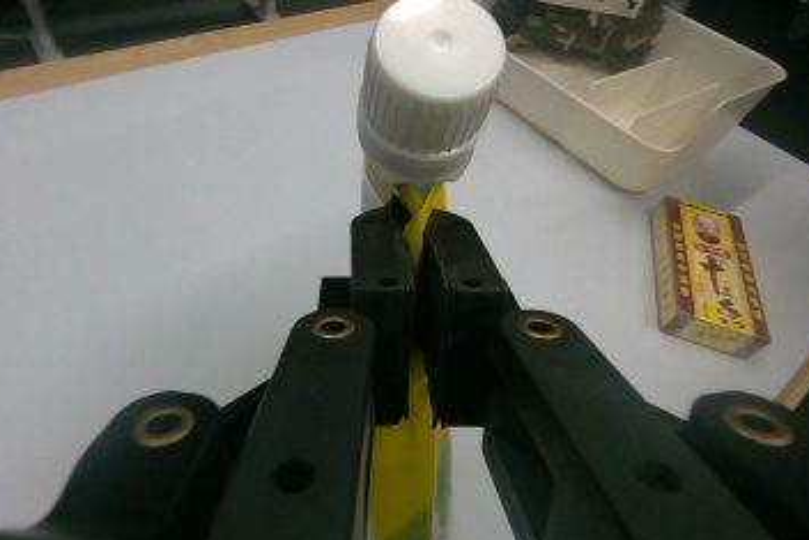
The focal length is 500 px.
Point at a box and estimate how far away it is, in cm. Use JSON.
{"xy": [709, 292], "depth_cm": 32.8}
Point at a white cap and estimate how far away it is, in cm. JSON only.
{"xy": [437, 51], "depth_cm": 8.8}
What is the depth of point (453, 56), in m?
0.088
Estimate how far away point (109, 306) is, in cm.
28.4
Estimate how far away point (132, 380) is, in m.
0.259
